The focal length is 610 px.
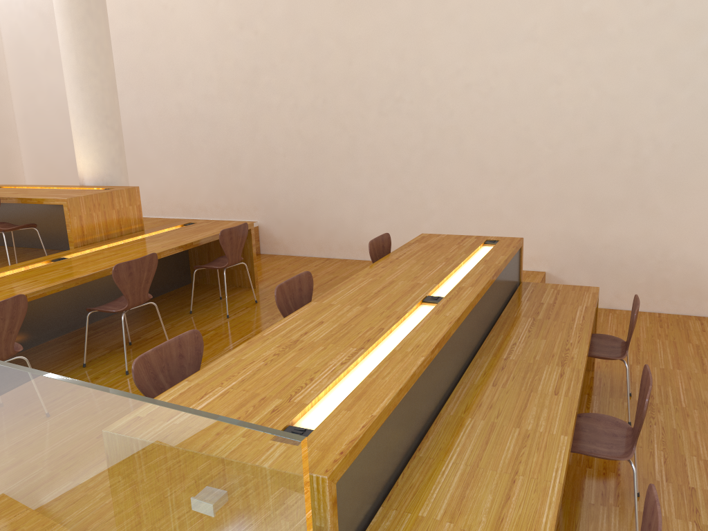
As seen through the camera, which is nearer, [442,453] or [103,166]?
[442,453]

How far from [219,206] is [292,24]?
2.19 m

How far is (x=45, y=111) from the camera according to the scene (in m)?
7.88

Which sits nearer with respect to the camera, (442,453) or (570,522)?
(442,453)

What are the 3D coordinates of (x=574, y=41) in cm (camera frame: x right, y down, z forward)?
(188, -191, 523)

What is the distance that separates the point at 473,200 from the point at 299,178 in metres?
1.91

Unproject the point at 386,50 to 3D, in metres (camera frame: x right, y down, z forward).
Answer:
(0.32, -2.07, 5.90)

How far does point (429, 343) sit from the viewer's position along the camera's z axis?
8.08ft

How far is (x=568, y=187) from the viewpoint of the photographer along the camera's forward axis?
18.1 feet

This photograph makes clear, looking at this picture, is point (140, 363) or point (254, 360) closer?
point (140, 363)

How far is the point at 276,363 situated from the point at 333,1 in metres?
4.72

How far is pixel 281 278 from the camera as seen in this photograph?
19.4 ft

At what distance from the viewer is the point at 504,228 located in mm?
5847

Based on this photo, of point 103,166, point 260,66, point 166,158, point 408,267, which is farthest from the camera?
point 166,158

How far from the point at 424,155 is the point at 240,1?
100 inches

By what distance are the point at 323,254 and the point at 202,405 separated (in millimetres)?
4754

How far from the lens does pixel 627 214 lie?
17.7 feet

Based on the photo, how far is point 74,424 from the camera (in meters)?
1.85

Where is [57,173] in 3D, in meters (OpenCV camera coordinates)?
(-3.90, -1.20, 8.06)

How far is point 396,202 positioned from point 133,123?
3.45m

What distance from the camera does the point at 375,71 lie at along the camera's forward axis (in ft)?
19.7

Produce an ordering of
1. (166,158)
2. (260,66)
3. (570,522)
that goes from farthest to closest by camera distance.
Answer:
(166,158) → (260,66) → (570,522)

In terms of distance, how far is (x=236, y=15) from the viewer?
6.46 m
